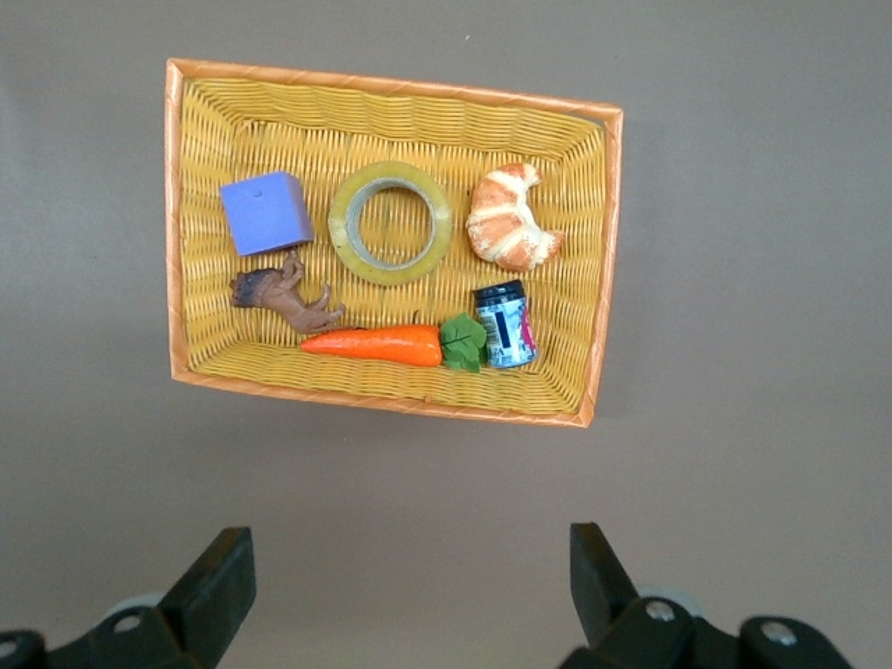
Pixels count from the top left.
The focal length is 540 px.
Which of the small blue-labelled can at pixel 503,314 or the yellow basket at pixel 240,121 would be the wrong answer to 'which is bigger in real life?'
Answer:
The small blue-labelled can
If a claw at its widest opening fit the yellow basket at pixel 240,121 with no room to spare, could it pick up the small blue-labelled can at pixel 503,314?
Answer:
Yes
